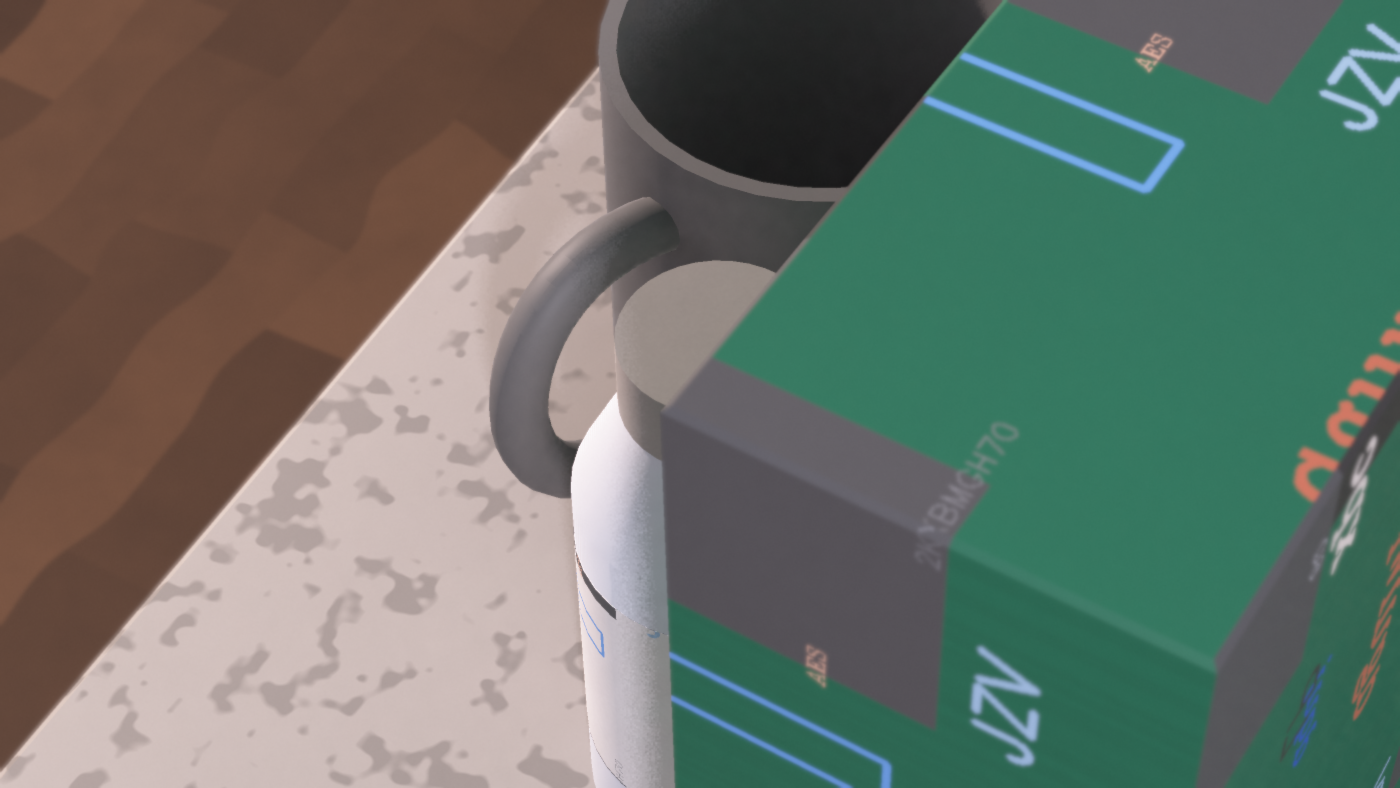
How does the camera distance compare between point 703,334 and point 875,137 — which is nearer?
point 703,334

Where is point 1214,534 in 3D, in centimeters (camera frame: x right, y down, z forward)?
(4.7, 1.3, 28.3)

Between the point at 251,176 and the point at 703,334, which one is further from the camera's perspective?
the point at 251,176

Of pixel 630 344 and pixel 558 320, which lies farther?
pixel 558 320

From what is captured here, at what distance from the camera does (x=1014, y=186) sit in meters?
0.313

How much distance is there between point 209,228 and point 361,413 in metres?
1.337

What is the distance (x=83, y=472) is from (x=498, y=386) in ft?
4.266

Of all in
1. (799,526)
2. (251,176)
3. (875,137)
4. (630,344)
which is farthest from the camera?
(251,176)

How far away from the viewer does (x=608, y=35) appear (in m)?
0.512

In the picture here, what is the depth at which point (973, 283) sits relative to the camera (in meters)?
0.304

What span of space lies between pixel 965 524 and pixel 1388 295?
0.051m

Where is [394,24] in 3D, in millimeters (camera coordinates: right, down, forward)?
(-199, -240, 2005)

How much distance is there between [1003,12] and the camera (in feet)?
1.084

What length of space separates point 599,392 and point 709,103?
0.059 metres

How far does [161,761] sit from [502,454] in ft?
0.261

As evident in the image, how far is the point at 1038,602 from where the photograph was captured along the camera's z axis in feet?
0.924

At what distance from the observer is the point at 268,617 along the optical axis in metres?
0.544

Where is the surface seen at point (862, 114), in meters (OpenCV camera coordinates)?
(0.030, -0.051, 0.568)

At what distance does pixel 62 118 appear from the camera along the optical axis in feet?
6.406

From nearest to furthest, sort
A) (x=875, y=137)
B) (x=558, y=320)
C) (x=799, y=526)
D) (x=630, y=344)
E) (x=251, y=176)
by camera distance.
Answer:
(x=799, y=526) → (x=630, y=344) → (x=558, y=320) → (x=875, y=137) → (x=251, y=176)

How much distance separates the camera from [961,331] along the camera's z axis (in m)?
0.300

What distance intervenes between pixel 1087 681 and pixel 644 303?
0.565 ft

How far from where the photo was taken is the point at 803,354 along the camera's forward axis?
29.9 cm
